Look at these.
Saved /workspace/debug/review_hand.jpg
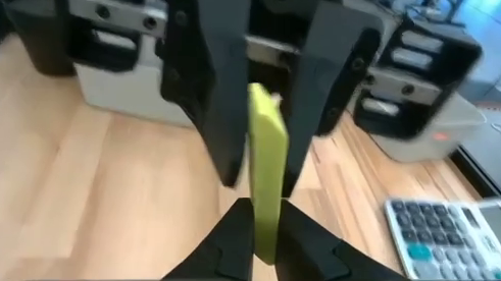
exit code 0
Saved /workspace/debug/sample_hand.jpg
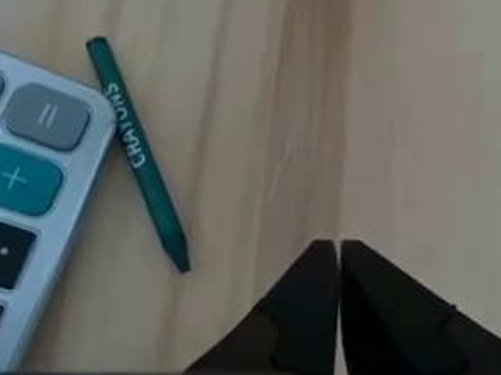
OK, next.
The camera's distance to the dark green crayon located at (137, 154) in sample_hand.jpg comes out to 7.3 inches.
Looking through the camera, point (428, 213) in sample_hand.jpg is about 7.7 inches away.
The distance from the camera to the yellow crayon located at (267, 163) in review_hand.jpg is 3.3 inches.
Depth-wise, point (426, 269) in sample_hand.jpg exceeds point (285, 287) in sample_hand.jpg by 4.2 inches.
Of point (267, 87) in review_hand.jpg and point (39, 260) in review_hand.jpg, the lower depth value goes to point (267, 87) in review_hand.jpg.
